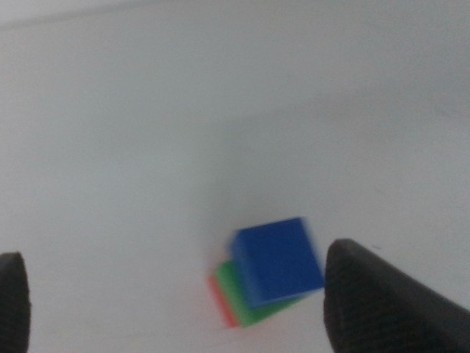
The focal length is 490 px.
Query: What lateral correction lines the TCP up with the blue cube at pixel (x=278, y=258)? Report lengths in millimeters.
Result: 72 mm to the right.
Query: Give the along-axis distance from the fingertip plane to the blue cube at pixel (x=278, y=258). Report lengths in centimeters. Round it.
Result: 18 cm or so.
